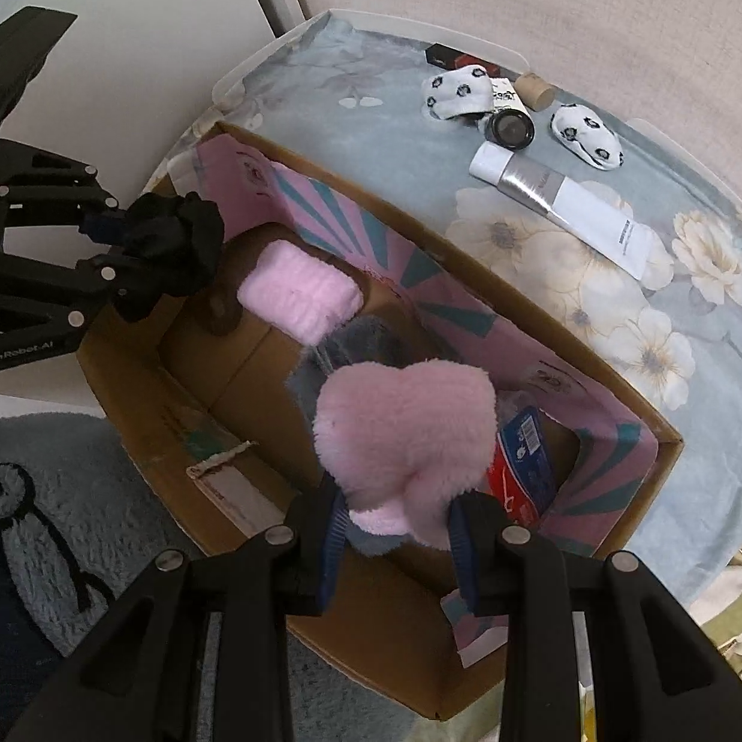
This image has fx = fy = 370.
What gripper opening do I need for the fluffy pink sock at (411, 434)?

5.1 centimetres

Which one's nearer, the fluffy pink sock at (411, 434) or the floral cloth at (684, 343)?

the fluffy pink sock

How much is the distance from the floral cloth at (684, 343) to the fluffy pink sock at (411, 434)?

25.1 centimetres

